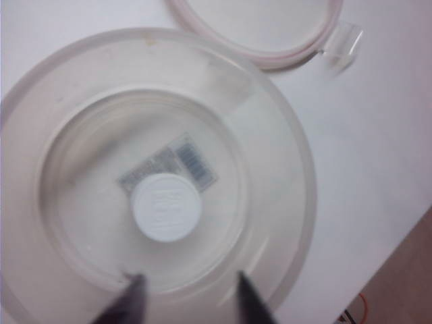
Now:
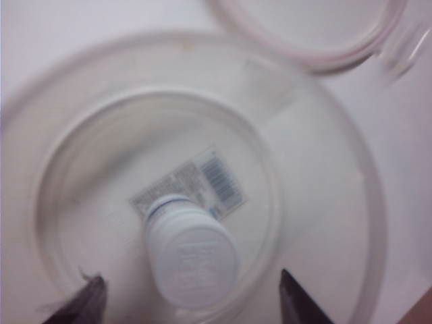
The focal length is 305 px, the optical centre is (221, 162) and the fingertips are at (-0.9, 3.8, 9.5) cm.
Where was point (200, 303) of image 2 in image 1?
[171, 237]
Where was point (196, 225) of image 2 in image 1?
[165, 177]
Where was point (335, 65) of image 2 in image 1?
[283, 63]
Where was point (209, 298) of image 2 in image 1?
[179, 233]
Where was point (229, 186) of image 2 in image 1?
[202, 167]
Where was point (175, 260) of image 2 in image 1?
[150, 203]
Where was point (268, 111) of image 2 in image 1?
[231, 103]
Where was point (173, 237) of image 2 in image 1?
[147, 185]
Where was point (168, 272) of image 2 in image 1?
[145, 212]
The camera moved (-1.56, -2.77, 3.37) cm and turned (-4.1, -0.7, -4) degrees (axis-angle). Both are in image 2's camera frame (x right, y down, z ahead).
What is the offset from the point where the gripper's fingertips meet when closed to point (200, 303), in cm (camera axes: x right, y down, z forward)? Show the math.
Same point in image 1: (171, 237)
Lens distortion: small
Without the rotation = (171, 237) rotated by (4.1, 0.7, 4) degrees = (171, 211)
Disparity in y = 211 - 303 = -92 px
Pixels from centre = 211 - 162 = 49 px
Depth = (focal length * move down - pixels from centre * move ahead) / disparity = (305 * (-2.77) - 49 * 3.37) / (-92) = (-844.85 - 165.13) / (-92) = -1009.98 / (-92) = 11.0 cm
Right of the camera = (x - centre x) * depth / focal length = (200 - 221) * 11.0 / 305 = -0.8 cm
Down from the camera = (y - centre y) * depth / focal length = (303 - 162) * 11.0 / 305 = 5.1 cm
From the fingertips = (right, down, depth) - fingertips = (-0.8, 5.1, 11.0) - (-0.9, 3.8, 9.5) = (0.1, 1.3, 1.5) cm
Would the fingertips close on that exact spot? no
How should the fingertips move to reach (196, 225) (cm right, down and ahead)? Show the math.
Same point in image 1: (165, 177)
Lens distortion: small
Without the rotation = (165, 177) rotated by (4.1, 0.7, 4) degrees = (169, 151)
Disparity in y = 151 - 225 = -74 px
Pixels from centre = 151 - 162 = -11 px
Depth = (focal length * move down - pixels from centre * move ahead) / disparity = (305 * (-2.77) - (-11) * 3.37) / (-74) = (-844.85 - (-37.07)) / (-74) = -807.78 / (-74) = 10.9 cm
Right of the camera = (x - centre x) * depth / focal length = (196 - 221) * 10.9 / 305 = -0.9 cm
Down from the camera = (y - centre y) * depth / focal length = (225 - 162) * 10.9 / 305 = 2.3 cm
From the fingertips = (right, down, depth) - fingertips = (-0.9, 2.3, 10.9) - (-0.9, 3.8, 9.5) = (0.0, -1.5, 1.4) cm
Would the fingertips close on that exact spot? no
